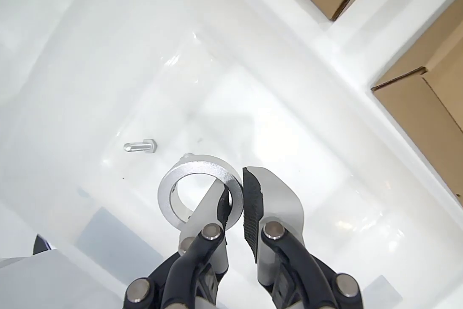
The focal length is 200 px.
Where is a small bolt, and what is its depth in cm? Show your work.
Pixel: (140, 147)
Edges: (123, 146), (157, 146)
Size in the image = 157 - 123 = 34 px
Actual size: about 3.1 cm
Distance from the camera = focal length * actual size / size in the image = 200 * 3.1 / 34 = 18.2 cm
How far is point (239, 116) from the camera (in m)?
0.199
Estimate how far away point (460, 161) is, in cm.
15.9
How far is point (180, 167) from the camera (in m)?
0.118
